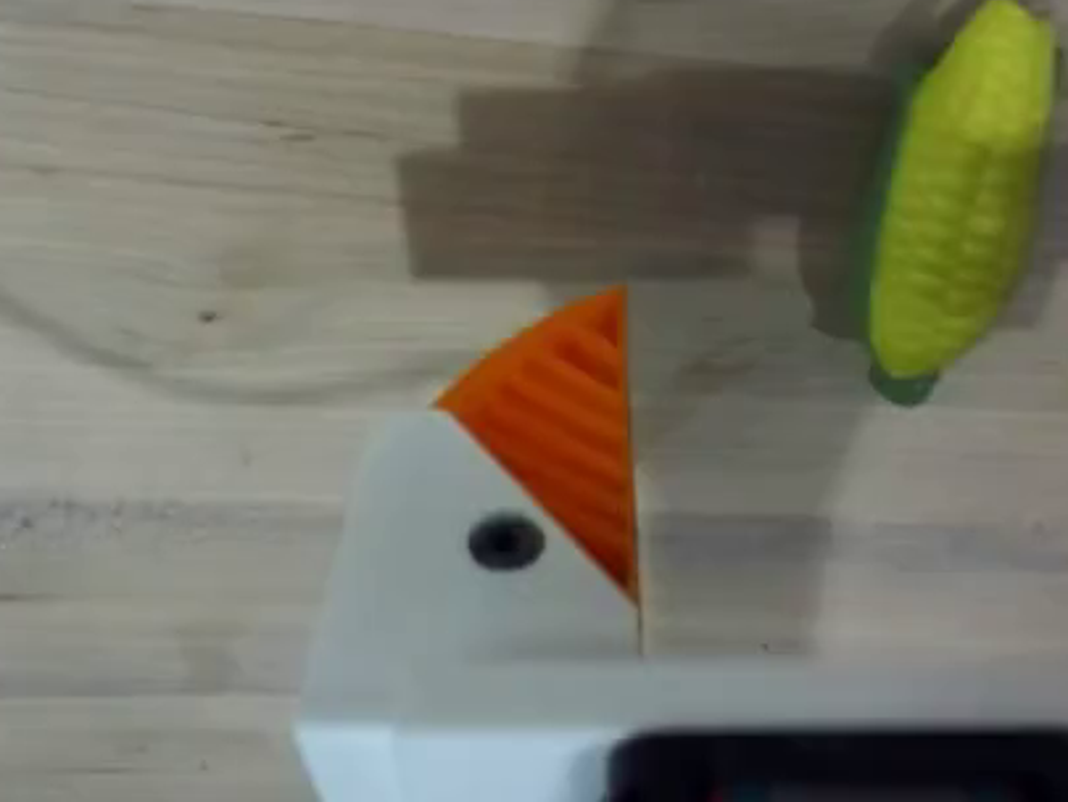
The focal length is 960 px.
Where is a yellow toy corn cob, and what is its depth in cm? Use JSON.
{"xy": [963, 156], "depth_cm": 19.5}
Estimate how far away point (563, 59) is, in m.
0.210
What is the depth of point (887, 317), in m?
0.217
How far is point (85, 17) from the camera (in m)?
0.199
